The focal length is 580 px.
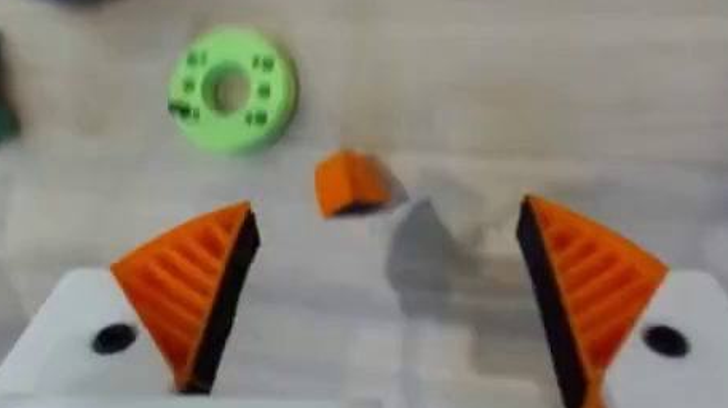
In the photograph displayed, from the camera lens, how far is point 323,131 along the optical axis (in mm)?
401

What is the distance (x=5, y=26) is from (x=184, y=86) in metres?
0.187

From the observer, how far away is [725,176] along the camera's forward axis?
336mm

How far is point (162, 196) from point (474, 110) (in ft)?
0.766

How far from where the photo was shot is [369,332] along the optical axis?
15.36 inches

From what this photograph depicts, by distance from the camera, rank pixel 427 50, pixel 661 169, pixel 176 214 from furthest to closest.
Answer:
pixel 176 214
pixel 427 50
pixel 661 169

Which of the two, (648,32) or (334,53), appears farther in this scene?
(334,53)

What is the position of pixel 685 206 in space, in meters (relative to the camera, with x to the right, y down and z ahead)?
(0.190, 0.001, 0.342)

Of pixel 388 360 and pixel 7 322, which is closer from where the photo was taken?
pixel 388 360

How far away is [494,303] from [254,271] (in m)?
0.165

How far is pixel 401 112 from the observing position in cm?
38.7

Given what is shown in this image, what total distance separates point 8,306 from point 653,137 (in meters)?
0.483

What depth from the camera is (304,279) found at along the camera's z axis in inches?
15.84

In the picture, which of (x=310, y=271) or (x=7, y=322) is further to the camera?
(x=7, y=322)

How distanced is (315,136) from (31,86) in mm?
243

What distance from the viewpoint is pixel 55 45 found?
0.459 metres

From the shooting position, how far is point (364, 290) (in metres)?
0.391

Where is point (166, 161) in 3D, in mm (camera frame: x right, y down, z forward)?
(-145, -31, 431)

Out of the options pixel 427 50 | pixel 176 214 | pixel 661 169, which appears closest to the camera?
pixel 661 169

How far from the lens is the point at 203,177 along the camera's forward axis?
0.423 metres

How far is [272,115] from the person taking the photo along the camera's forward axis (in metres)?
0.388

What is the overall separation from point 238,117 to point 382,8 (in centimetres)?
12.2

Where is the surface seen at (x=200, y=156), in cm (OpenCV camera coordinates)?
(-11.8, -3.4, 42.4)
